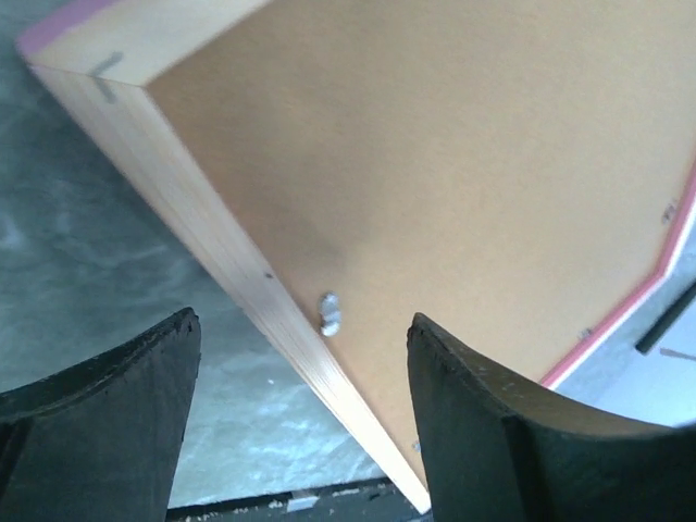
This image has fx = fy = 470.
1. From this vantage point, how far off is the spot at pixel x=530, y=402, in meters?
0.080 m
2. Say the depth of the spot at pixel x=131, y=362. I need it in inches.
3.7 in
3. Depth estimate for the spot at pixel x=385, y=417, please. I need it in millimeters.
270 mm
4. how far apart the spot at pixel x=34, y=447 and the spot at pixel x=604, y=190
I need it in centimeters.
30.8 cm
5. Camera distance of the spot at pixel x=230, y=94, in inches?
4.6 in
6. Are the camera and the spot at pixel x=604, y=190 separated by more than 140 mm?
Yes
